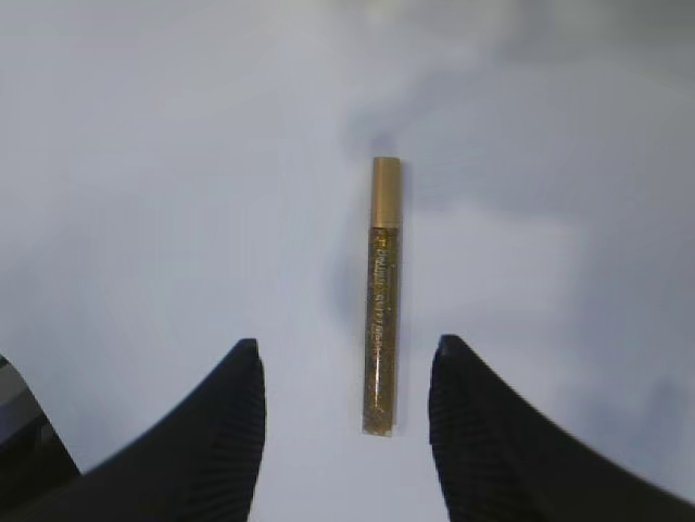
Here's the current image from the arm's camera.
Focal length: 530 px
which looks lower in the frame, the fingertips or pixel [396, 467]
In the frame, pixel [396, 467] appears lower than the fingertips.
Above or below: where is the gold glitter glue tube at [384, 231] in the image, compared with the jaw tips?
The gold glitter glue tube at [384, 231] appears above the jaw tips in the image.
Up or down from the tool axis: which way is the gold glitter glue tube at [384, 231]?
Move down.
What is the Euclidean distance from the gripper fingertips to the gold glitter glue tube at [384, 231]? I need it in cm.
Around 12.8 cm, I'd say.
